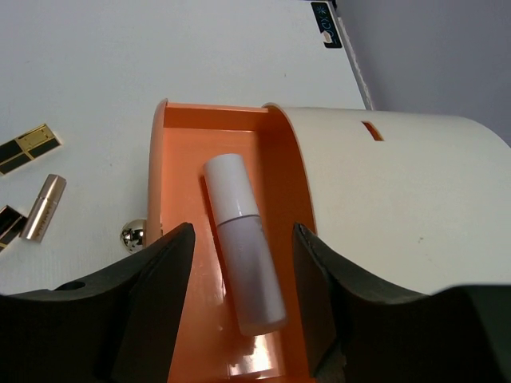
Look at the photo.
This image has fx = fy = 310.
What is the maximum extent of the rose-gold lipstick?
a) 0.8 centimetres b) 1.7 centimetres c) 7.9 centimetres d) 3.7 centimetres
c
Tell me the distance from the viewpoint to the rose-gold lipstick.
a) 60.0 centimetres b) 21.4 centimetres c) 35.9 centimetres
c
